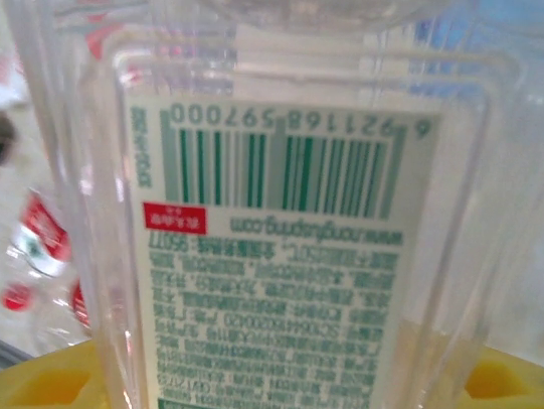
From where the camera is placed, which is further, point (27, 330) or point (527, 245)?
point (27, 330)

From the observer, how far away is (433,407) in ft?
0.205

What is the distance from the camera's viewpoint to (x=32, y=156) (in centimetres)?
48.9

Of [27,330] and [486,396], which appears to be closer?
[486,396]

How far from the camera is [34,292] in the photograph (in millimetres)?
510

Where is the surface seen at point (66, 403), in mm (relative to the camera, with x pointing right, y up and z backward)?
(-33, -32, -62)

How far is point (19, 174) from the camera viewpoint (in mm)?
507

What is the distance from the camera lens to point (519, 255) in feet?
0.794

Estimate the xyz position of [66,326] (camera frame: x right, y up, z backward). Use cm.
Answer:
(-25.4, -15.1, -47.9)

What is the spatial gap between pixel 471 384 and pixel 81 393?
63mm

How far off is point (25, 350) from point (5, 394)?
0.589 meters

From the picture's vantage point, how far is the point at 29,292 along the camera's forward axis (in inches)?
20.29

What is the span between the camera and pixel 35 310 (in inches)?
20.22

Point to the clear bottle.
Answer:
(282, 253)

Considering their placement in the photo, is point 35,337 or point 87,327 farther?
point 35,337

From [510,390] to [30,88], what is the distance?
488 millimetres

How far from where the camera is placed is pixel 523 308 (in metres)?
0.243
